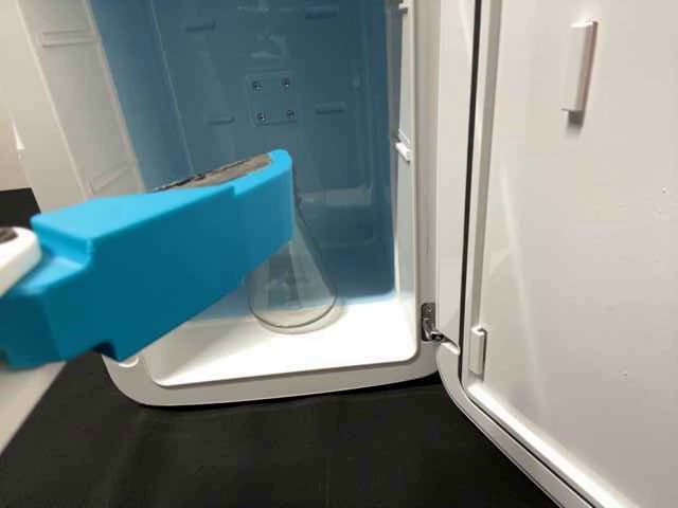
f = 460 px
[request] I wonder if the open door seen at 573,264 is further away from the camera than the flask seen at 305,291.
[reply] no
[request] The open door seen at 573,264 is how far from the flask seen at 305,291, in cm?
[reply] 28.8 cm
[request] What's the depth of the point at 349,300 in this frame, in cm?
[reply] 45.5 cm
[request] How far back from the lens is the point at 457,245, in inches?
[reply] 11.6 in
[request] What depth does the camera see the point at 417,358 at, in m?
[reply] 0.373 m
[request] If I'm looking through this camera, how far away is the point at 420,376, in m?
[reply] 0.381 m
